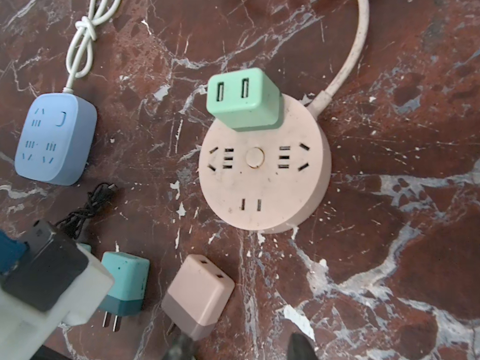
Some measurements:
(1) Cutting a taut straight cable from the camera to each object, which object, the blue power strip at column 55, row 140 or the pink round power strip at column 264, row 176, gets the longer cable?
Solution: the blue power strip
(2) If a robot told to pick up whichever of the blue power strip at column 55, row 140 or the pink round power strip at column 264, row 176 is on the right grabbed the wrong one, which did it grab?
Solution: the blue power strip
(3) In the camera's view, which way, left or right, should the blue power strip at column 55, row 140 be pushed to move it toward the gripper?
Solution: right
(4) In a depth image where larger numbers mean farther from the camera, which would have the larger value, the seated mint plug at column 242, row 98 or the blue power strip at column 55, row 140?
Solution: the blue power strip
